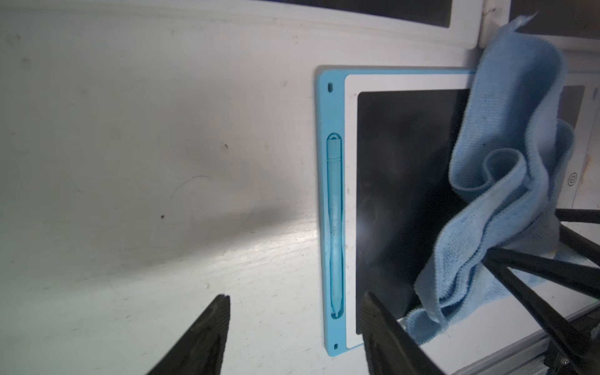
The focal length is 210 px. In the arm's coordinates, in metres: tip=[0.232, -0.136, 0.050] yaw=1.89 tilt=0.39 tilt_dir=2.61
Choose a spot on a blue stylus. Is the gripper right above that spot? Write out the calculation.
Blue stylus: at (334, 227)
Spot straight below the gripper: (277, 255)
Error right in the image ≈ 0.039 m
Error up in the image ≈ 0.013 m
Image right, in the arm's axes = (cos(yaw), sin(yaw)) = (cos(1.89), sin(1.89)) = (-0.314, 0.949)
Image up, in the arm's axes = (-sin(yaw), cos(yaw)) = (-0.949, -0.314)
Move = error right * image right + error up * image up = 0.039 * (-0.314, 0.949) + 0.013 * (-0.949, -0.314) = (-0.025, 0.033) m
Goal = tip + move = (0.232, -0.136) + (-0.025, 0.033) = (0.207, -0.103) m
Distance to move = sqrt((-0.025)^2 + 0.033^2) = 0.041 m
Lined up (within 0.02 m)? 0.041 >= 0.02, so no
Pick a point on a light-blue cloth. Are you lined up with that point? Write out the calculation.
Light-blue cloth: at (507, 129)
Spot straight below the gripper: (277, 255)
Error right in the image ≈ 0.179 m
Error up in the image ≈ 0.074 m
Image right, in the arm's axes = (cos(yaw), sin(yaw)) = (cos(1.89), sin(1.89)) = (-0.314, 0.949)
Image up, in the arm's axes = (-sin(yaw), cos(yaw)) = (-0.949, -0.314)
Move = error right * image right + error up * image up = 0.179 * (-0.314, 0.949) + 0.074 * (-0.949, -0.314) = (-0.126, 0.147) m
Goal = tip + move = (0.232, -0.136) + (-0.126, 0.147) = (0.106, 0.011) m
Distance to move = sqrt((-0.126)^2 + 0.147^2) = 0.194 m
Lined up (within 0.02 m)? 0.194 >= 0.02, so no
